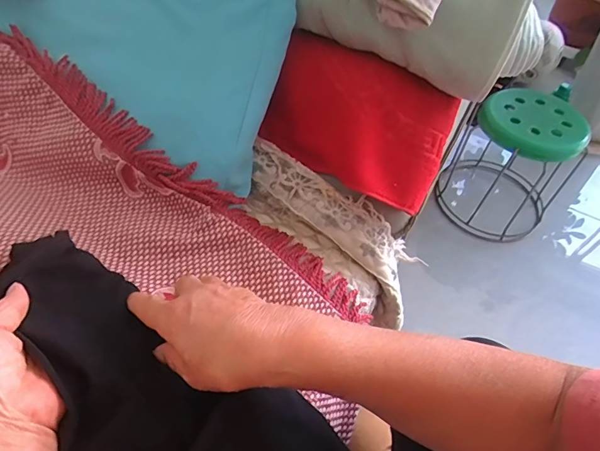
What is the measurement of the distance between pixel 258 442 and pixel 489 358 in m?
0.186

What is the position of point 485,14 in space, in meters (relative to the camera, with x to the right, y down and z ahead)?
(0.180, -0.205, 0.404)

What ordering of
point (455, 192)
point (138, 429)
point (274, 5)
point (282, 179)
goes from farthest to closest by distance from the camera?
point (455, 192), point (282, 179), point (274, 5), point (138, 429)

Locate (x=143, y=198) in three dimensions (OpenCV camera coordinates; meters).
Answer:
(-0.174, -0.030, 0.462)

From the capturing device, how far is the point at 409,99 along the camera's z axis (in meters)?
0.454

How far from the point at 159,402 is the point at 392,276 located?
279mm

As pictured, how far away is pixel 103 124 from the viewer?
1.448ft

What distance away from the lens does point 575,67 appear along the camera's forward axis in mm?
1502

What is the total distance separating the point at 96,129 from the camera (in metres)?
0.442

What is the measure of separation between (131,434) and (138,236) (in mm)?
205

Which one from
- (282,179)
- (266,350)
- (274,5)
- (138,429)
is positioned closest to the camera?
(266,350)

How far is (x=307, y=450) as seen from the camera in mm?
337

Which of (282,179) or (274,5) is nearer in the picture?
(274,5)

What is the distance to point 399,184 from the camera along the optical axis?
438 millimetres

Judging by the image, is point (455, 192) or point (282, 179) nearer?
point (282, 179)

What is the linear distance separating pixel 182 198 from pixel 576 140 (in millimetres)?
877

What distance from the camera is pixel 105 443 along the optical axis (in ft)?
0.927

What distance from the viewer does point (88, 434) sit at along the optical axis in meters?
0.280

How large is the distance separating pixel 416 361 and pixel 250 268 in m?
0.206

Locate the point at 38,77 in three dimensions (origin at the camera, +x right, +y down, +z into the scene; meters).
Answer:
(-0.290, -0.165, 0.461)

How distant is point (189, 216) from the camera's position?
447 mm

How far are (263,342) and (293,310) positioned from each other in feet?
0.130

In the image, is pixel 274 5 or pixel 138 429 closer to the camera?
pixel 138 429
